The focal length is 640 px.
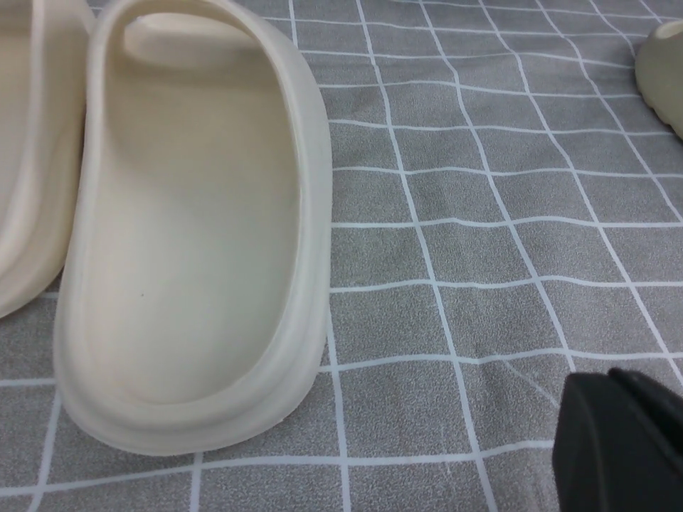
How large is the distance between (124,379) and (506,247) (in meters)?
0.18

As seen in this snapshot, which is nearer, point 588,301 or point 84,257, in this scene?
point 84,257

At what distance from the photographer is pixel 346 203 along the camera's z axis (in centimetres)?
30.7

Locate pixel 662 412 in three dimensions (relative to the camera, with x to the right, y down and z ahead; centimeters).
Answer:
(5.0, 2.4, 9.9)

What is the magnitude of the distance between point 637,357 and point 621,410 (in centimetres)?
18.2

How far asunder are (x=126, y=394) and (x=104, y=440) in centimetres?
1.5

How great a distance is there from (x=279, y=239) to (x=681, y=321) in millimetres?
180

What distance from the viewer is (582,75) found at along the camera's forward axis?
43.0cm

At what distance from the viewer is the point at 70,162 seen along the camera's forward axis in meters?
0.25

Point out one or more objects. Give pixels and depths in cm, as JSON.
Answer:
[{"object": "cream slide", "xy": [196, 227], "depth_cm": 25.8}]

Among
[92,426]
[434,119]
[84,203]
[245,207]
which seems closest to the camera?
[92,426]

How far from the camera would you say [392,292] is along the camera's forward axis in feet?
0.89

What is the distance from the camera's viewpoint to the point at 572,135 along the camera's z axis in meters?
0.38

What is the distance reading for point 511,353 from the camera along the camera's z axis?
25.5 cm

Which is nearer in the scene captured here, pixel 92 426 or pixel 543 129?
pixel 92 426

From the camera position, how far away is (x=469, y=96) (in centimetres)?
39.0

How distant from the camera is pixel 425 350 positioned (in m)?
0.25

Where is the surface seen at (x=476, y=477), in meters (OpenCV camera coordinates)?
(0.045, 0.075, 0.215)
